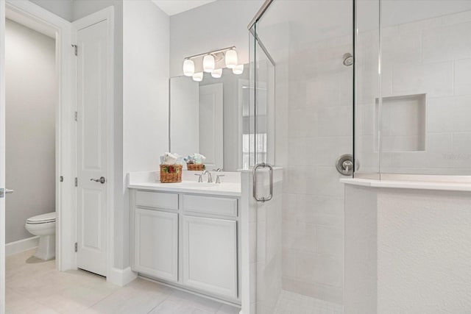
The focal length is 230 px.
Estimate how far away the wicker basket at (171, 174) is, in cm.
219.5
